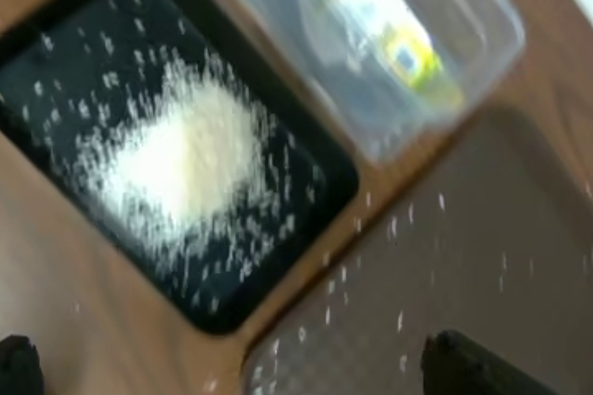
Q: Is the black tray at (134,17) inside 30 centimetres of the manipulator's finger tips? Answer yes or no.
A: No.
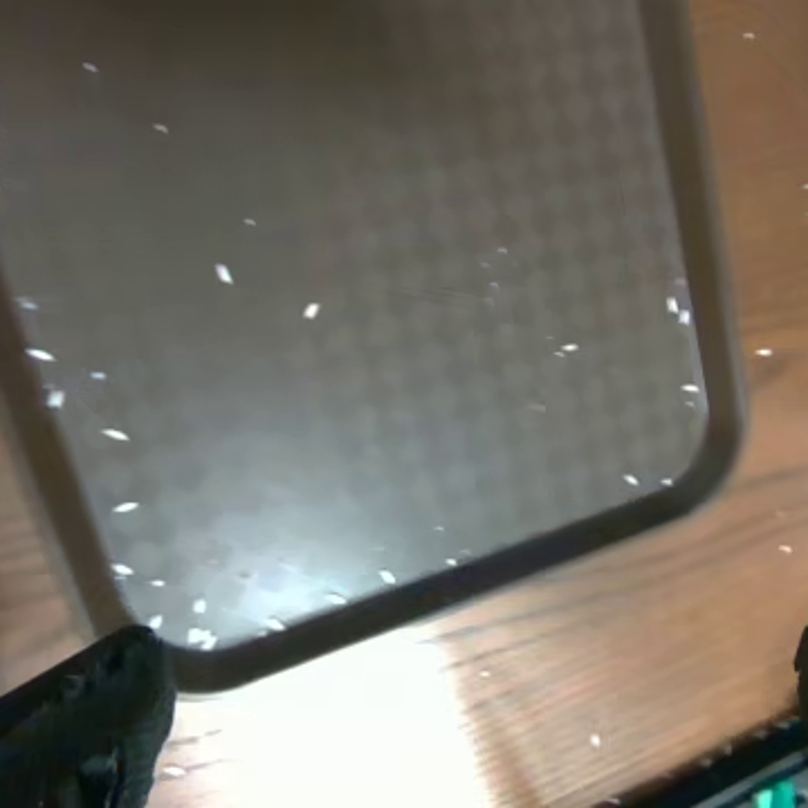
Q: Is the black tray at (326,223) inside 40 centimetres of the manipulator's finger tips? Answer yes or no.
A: Yes.
